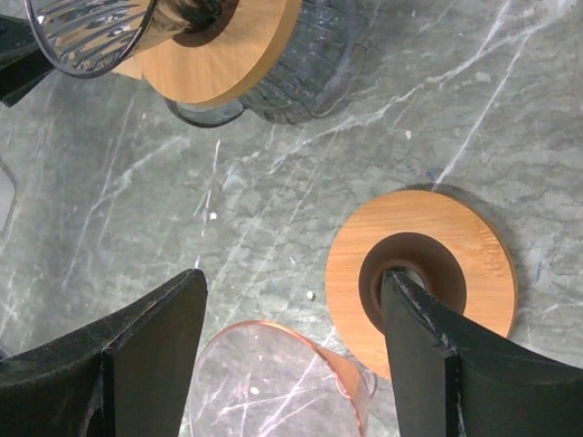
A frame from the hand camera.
[request] What's the distance to the spot at pixel (436, 265) from the camera position?
[reply] Around 27.9 centimetres.
[request] What's the distance to the spot at pixel (538, 141) from the camera position?
[reply] Around 25.9 centimetres.
[request] What's the distance to the spot at pixel (198, 286) from the camera position?
[reply] Around 14.2 centimetres.
[request] What's the distance to the spot at pixel (523, 144) from the camera position?
[reply] Around 26.4 centimetres.
[request] What's the distance to the spot at pixel (382, 366) from the camera position?
[reply] Around 30.3 centimetres.
